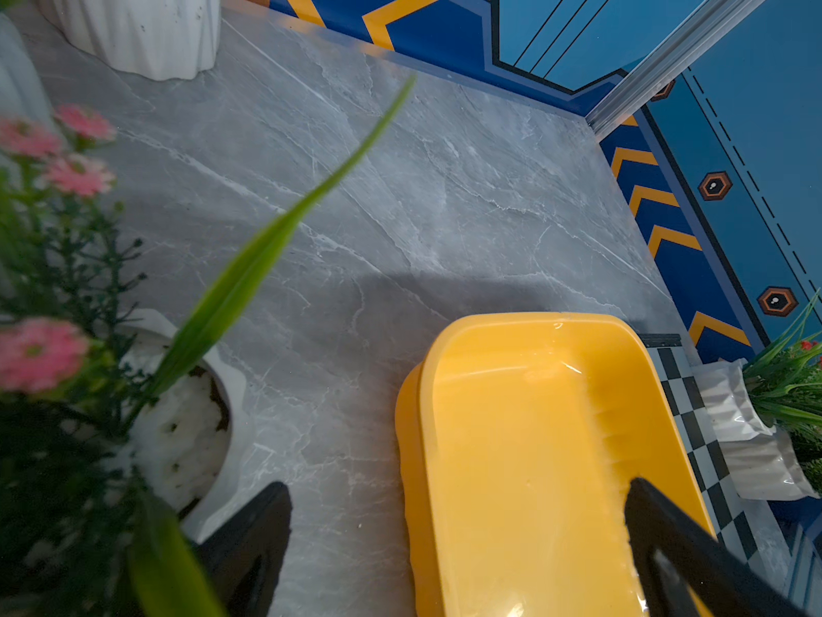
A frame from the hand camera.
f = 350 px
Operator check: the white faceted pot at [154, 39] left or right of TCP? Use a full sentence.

In the photo, the white faceted pot at [154, 39] is found to the left of the gripper.

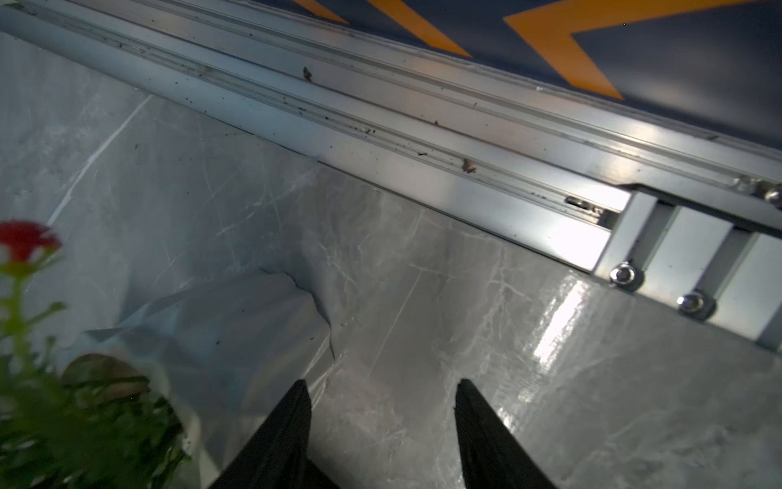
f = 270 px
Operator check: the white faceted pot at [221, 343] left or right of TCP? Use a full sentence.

In the photo, the white faceted pot at [221, 343] is found to the left of the gripper.

